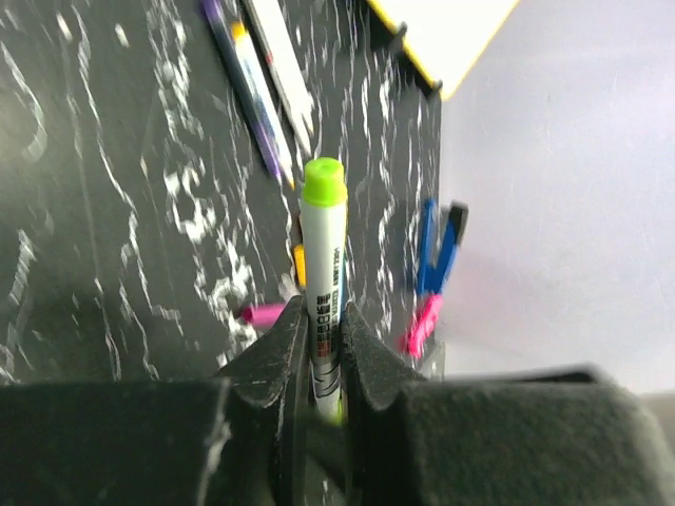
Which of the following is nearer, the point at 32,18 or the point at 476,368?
the point at 32,18

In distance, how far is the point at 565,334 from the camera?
682 mm

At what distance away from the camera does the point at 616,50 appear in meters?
0.570

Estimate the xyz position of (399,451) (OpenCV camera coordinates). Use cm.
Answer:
(0.5, 1.5, 3.1)

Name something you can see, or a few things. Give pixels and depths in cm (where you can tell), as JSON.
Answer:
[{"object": "short pink cap", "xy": [262, 313], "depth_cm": 29.1}, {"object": "green-capped pen", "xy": [325, 269], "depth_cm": 10.6}, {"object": "short yellow cap", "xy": [300, 264]}]

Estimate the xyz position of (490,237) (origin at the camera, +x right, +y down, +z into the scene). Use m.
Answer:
(0.276, -0.031, 0.706)

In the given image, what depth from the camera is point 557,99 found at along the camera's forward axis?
0.616m

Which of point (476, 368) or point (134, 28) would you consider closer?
point (134, 28)

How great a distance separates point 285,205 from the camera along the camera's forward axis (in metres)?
0.321

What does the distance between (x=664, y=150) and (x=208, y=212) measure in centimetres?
63.4

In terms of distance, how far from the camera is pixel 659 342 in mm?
618

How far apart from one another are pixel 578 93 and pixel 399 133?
308mm

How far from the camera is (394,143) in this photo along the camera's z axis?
0.503m

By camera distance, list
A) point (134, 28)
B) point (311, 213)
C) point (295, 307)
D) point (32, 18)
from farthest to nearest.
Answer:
point (134, 28) > point (32, 18) > point (295, 307) > point (311, 213)

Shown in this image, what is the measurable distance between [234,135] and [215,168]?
0.028m

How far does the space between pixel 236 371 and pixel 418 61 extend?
47.1 cm

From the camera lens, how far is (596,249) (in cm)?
63.3

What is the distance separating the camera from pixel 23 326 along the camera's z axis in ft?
0.557
